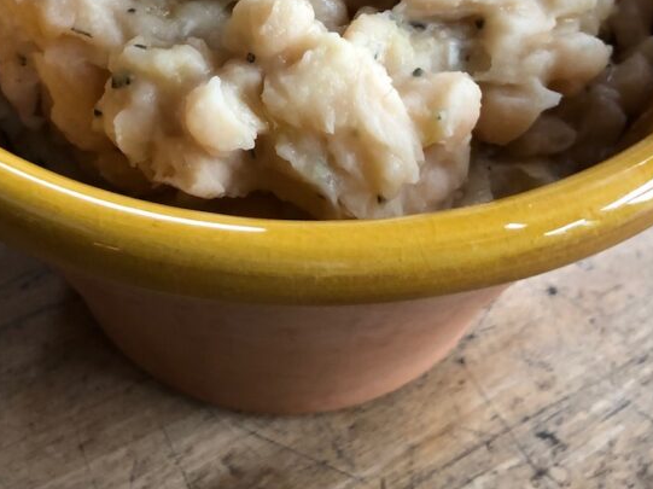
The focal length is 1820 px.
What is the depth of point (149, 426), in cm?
29.5
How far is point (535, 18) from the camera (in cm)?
27.5
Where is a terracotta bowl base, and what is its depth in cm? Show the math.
Position in the image: (281, 343)
Endpoints: (111, 339), (452, 347)
Span in the image = √((452 − 111)² + (347 − 339)²) = 341 px
Physical span ≈ 5.2 cm
Depth = focal length × physical span / span in the image = 1820 × 5.2 / 341 = 27.8 cm
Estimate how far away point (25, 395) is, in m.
0.297
